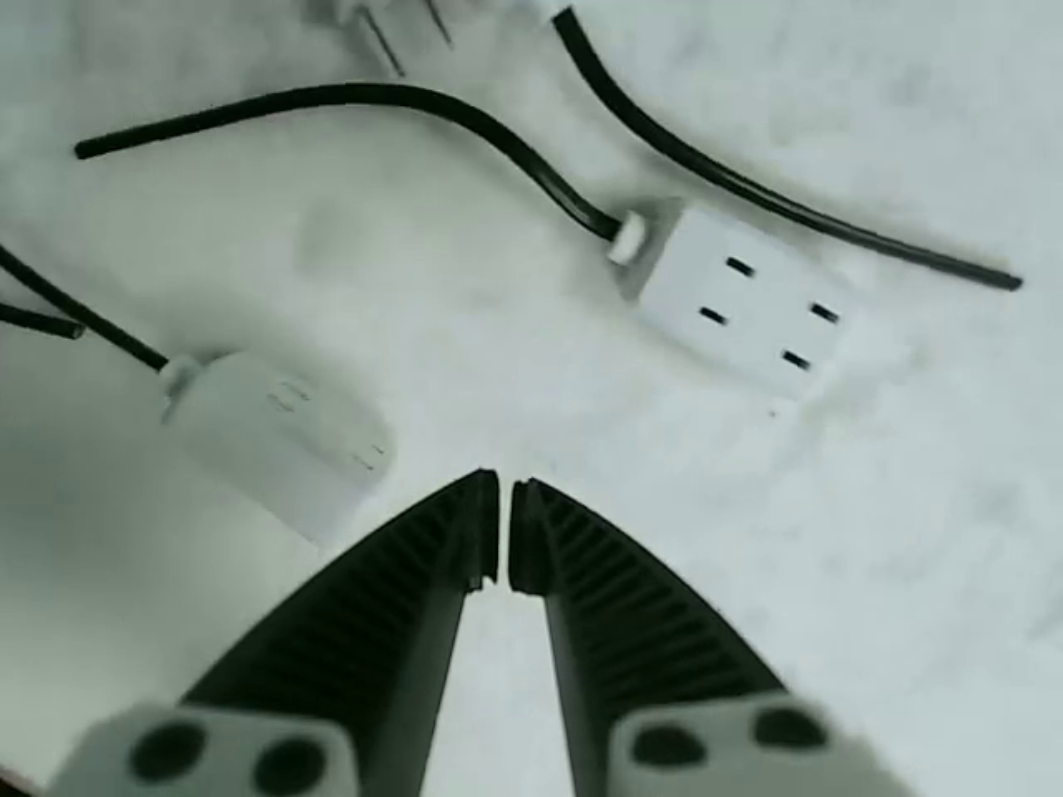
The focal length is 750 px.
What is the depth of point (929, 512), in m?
0.209
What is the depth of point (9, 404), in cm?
18.8
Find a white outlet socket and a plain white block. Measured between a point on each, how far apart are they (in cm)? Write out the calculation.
White outlet socket: pixel (738, 299), depth ≈ 16.9 cm
Plain white block: pixel (273, 425), depth ≈ 16.9 cm
Difference in the image plane ≈ 10.9 cm
Depth difference = 16.9 − 16.9 = 0.0 cm
Total distance = √(difference in the image plane² + depth difference²) = √(10.9² + 0.0²) = 10.9 cm
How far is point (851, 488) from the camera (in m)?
0.206
